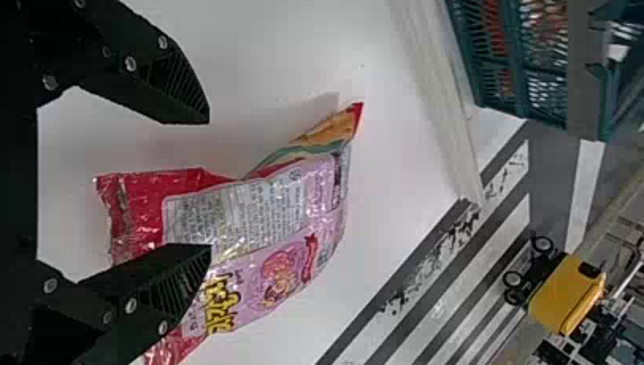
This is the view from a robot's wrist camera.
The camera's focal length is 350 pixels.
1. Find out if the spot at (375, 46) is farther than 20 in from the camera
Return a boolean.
False
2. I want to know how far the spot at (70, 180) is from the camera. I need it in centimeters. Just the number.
23.2
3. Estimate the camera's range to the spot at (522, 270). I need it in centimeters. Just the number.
406.4
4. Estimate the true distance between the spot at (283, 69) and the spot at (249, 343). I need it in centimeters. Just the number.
32.5
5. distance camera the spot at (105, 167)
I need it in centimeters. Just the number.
24.6
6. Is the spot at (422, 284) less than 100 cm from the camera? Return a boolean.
False
